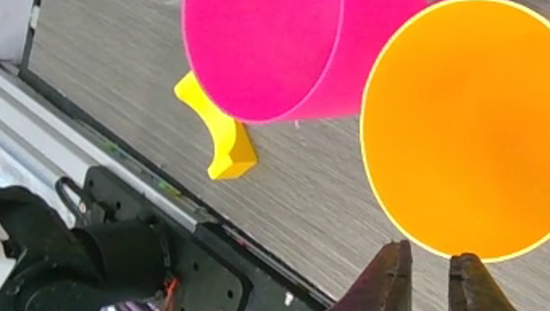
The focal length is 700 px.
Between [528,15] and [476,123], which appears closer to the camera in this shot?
[528,15]

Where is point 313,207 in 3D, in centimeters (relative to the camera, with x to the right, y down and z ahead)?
(2.7, 3.5, 47.6)

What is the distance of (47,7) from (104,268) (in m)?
0.279

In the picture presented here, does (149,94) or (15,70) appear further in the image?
(15,70)

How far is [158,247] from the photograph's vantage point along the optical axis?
561 mm

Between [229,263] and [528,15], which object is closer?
[528,15]

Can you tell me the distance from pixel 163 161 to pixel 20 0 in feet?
0.965

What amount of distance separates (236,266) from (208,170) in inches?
2.91

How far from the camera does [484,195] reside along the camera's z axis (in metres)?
0.253

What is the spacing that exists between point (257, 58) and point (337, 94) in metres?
0.057

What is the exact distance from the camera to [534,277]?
365 mm

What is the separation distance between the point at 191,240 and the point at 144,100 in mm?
125

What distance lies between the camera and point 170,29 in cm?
57.1

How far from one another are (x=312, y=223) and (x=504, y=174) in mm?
225

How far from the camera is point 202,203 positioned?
56.3 cm

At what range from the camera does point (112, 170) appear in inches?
24.41

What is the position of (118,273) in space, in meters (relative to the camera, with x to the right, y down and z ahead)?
(-0.106, 0.084, 0.528)

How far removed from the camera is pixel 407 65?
0.238 meters

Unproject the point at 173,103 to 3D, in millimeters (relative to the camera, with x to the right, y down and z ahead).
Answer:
(-74, -39, 573)

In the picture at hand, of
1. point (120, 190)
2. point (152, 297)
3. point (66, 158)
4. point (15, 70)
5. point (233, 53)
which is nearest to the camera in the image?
point (233, 53)

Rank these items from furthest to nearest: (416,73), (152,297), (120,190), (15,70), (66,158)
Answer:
(15,70) > (66,158) > (120,190) > (152,297) > (416,73)

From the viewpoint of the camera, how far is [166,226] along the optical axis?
568 millimetres

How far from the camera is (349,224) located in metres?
0.456
